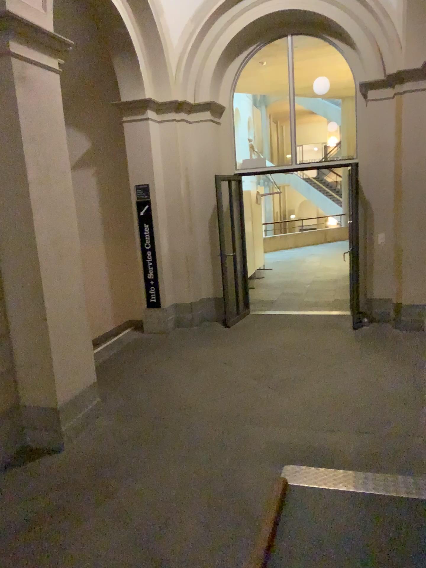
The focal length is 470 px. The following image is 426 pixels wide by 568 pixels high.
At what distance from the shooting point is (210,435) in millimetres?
3697

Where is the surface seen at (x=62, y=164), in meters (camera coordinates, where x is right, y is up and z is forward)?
(-1.17, 0.91, 3.63)

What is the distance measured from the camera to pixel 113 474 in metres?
3.24

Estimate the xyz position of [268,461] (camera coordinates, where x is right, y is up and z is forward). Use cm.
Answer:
(38, -125, 328)

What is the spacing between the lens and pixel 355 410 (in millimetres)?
3914

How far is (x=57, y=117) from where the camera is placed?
3582mm

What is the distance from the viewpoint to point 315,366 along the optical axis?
194 inches

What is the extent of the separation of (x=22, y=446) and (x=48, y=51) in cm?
299

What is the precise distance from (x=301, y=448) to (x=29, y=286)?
91.9 inches

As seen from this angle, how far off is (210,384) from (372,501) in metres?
2.18

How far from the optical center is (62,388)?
3686mm

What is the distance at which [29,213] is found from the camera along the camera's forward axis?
343 centimetres

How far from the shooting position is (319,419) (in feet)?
12.5

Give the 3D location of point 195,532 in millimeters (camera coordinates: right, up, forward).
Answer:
(-104, -1400, 2637)

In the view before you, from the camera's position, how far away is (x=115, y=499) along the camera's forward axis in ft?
9.76

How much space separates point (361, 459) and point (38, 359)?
248 centimetres

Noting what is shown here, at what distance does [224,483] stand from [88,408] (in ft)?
5.27

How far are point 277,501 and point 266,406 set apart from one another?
61.9 inches
